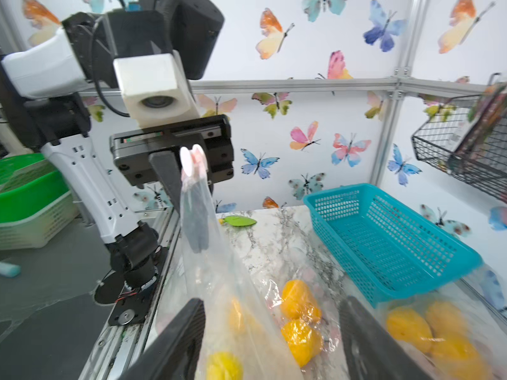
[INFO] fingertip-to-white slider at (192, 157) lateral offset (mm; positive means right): -55
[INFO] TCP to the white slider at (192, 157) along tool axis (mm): 83
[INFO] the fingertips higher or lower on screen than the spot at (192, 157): lower
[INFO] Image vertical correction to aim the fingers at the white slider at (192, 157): up
